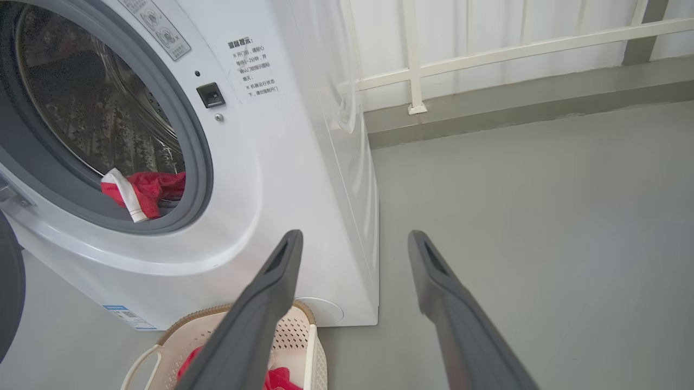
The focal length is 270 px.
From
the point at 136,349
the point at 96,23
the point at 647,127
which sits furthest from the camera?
the point at 647,127

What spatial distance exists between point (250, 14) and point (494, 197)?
0.67m

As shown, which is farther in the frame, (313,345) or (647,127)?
(647,127)

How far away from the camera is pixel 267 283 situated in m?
0.08

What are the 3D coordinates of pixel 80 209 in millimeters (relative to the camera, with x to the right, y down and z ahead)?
(-392, -11, 374)

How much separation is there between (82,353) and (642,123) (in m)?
1.64

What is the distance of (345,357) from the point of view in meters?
0.47

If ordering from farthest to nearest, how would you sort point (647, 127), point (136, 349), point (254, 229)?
point (647, 127)
point (136, 349)
point (254, 229)

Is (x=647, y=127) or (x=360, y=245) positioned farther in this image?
(x=647, y=127)

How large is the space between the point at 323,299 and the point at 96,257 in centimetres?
37.7

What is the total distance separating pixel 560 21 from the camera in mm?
883

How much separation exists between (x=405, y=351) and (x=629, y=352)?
31.5 cm

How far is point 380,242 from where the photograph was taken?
0.66 meters

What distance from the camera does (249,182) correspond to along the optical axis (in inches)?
12.07

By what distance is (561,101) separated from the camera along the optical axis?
873 millimetres

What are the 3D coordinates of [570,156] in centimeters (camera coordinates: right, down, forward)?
(61.0, -16.7, 73.2)

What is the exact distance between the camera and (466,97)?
1.09 metres

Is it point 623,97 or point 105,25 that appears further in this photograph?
point 623,97

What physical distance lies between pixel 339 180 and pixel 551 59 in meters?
1.19

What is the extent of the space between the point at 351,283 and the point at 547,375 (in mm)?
303

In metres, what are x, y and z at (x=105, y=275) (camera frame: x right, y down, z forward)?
(-0.421, 0.101, 0.448)

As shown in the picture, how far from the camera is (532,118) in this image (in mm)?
917

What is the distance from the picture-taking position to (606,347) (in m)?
0.37
